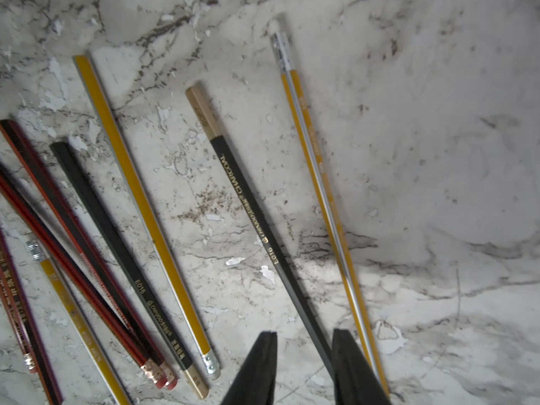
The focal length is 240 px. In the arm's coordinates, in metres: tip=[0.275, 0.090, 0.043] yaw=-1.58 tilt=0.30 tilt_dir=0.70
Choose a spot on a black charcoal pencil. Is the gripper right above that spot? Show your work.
Black charcoal pencil: at (250, 206)
Where the gripper would land: (313, 292)
Error right in the picture ≈ -0.031 m
Error up in the picture ≈ 0.046 m
Picture right, in the arm's axes = (cos(yaw), sin(yaw)) = (cos(-1.58), sin(-1.58)) = (-0.009, -1.000)
Picture up, in the arm's axes = (-sin(yaw), cos(yaw)) = (1.000, -0.009)
Move = error right · picture right + error up · picture up = -0.031 · (-0.009, -1.000) + 0.046 · (1.000, -0.009) = (0.046, 0.031) m
New position = tip + move = (0.275, 0.090) + (0.046, 0.031) = (0.321, 0.121) m
Length of the move = √(0.046² + 0.031²) = 0.055 m
Lined up (within 0.02 m)? 0.055 ≥ 0.02, so no
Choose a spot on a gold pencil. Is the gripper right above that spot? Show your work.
Gold pencil: at (324, 206)
Where the gripper would land: (313, 292)
Error right in the picture ≈ 0.006 m
Error up in the picture ≈ 0.046 m
Picture right, in the arm's axes = (cos(yaw), sin(yaw)) = (cos(-1.58), sin(-1.58)) = (-0.009, -1.000)
Picture up, in the arm's axes = (-sin(yaw), cos(yaw)) = (1.000, -0.009)
Move = error right · picture right + error up · picture up = 0.006 · (-0.009, -1.000) + 0.046 · (1.000, -0.009) = (0.046, -0.006) m
New position = tip + move = (0.275, 0.090) + (0.046, -0.006) = (0.321, 0.084) m
Length of the move = √(0.046² + (-0.006)²) = 0.046 m
Lined up (within 0.02 m)? 0.046 ≥ 0.02, so no
